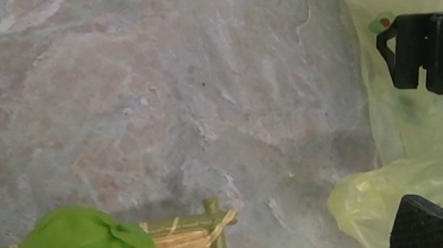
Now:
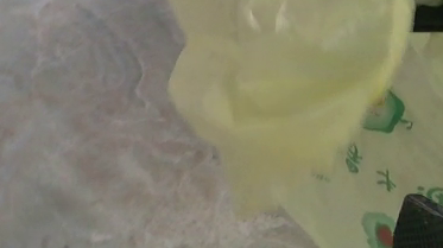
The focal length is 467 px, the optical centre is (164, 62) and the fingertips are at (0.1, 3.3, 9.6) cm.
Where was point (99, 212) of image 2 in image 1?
[234, 81]
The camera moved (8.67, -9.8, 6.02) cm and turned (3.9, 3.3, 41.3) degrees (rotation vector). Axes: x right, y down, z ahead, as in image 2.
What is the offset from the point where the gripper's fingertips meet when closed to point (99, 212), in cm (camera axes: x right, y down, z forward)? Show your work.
Same point in image 1: (234, 81)
Lens distortion: small
Without the rotation = (234, 81) rotated by (-3.9, -3.3, -41.3) degrees = (215, 69)
Shift in y = 69 - 212 = -143 px
Pixels from centre = 69 - 62 = 7 px
Depth = (focal length * move down - pixels from centre * move ahead) / shift = (467 * (-9.8) - 7 * 6.02) / (-143) = (-4576.6 - 42.14) / (-143) = -4618.74 / (-143) = 32.3 cm
Right of the camera = (x - centre x) * depth / focal length = (99 - 164) * 32.3 / 467 = -4.5 cm
Down from the camera = (y - centre y) * depth / focal length = (212 - 62) * 32.3 / 467 = 10.4 cm
From the fingertips = (right, down, depth) - fingertips = (-4.5, 10.4, 32.3) - (0.1, 3.3, 9.6) = (-4.6, 7.1, 22.7) cm
Would the fingertips close on that exact spot? no
